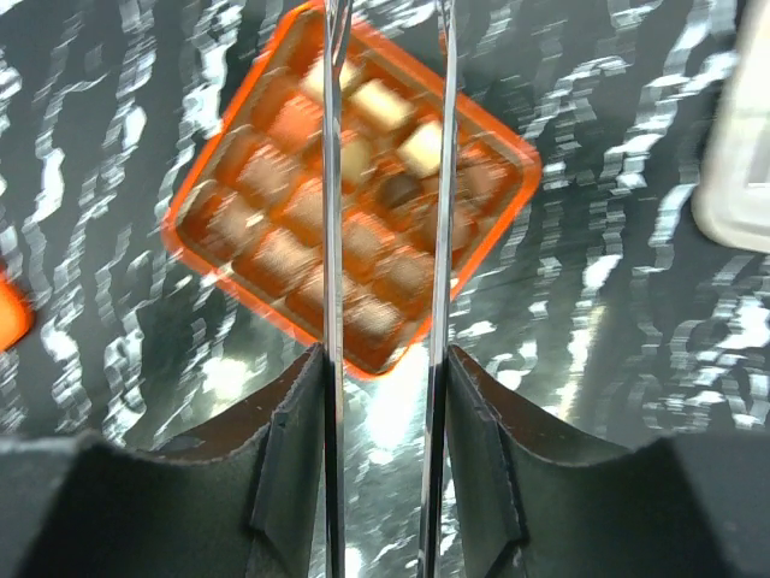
depth reading for the chocolate near <384, 107>: 12.6 in
